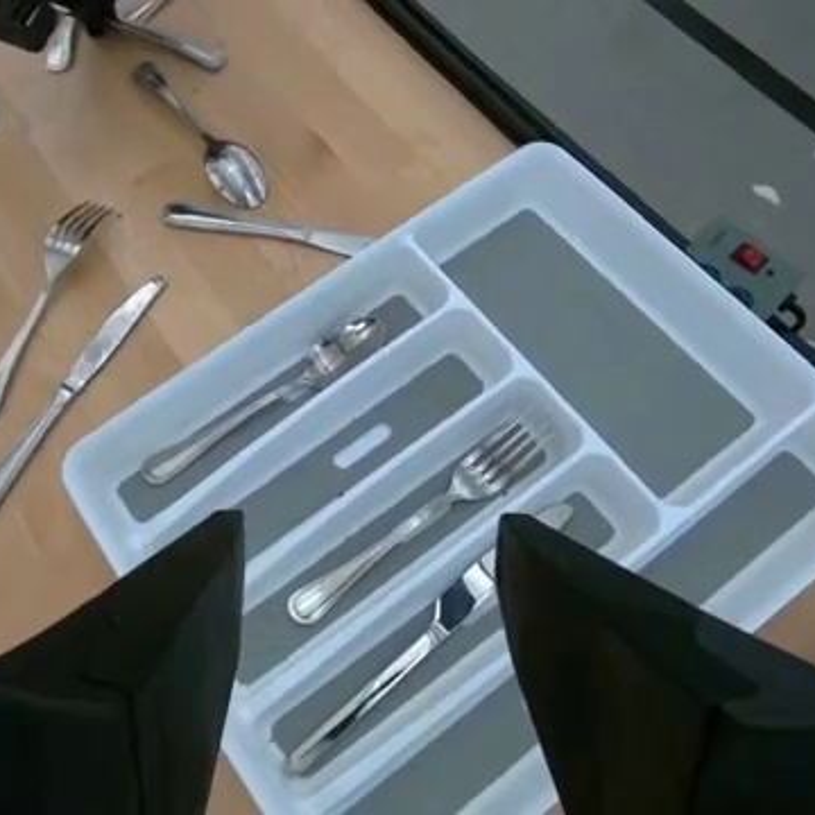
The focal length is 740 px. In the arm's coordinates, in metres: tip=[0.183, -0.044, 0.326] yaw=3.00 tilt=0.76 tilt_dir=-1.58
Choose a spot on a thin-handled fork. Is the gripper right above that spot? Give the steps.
Thin-handled fork: at (505, 453)
Where the gripper would land: (396, 665)
Offset right in the picture ≈ 0.072 m
Offset up in the picture ≈ 0.122 m
Picture right, in the arm's axes = (cos(yaw), sin(yaw)) = (cos(3.00), sin(3.00)) = (-0.990, 0.141)
Picture up, in the arm's axes = (-sin(yaw), cos(yaw)) = (-0.141, -0.990)
Move = offset right × picture right + offset up × picture up = 0.072 × (-0.990, 0.141) + 0.122 × (-0.141, -0.990) = (-0.088, -0.111) m
New position = tip + move = (0.183, -0.044) + (-0.088, -0.111) = (0.095, -0.155) m
Distance to move = √((-0.088)² + (-0.111)²) = 0.142 m
Lined up (within 0.02 m)? 0.142 ≥ 0.02, so no
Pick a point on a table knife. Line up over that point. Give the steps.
Table knife: at (123, 320)
Where the gripper would land: (396, 665)
Offset right in the picture ≈ -0.181 m
Offset up in the picture ≈ 0.231 m
Picture right, in the arm's axes = (cos(yaw), sin(yaw)) = (cos(3.00), sin(3.00)) = (-0.990, 0.141)
Picture up, in the arm's axes = (-sin(yaw), cos(yaw)) = (-0.141, -0.990)
Move = offset right × picture right + offset up × picture up = -0.181 × (-0.990, 0.141) + 0.231 × (-0.141, -0.990) = (0.147, -0.254) m
New position = tip + move = (0.183, -0.044) + (0.147, -0.254) = (0.330, -0.298) m
Distance to move = √(0.147² + (-0.254)²) = 0.293 m
Lined up before moving (within 0.02 m)? 0.293 ≥ 0.02, so no
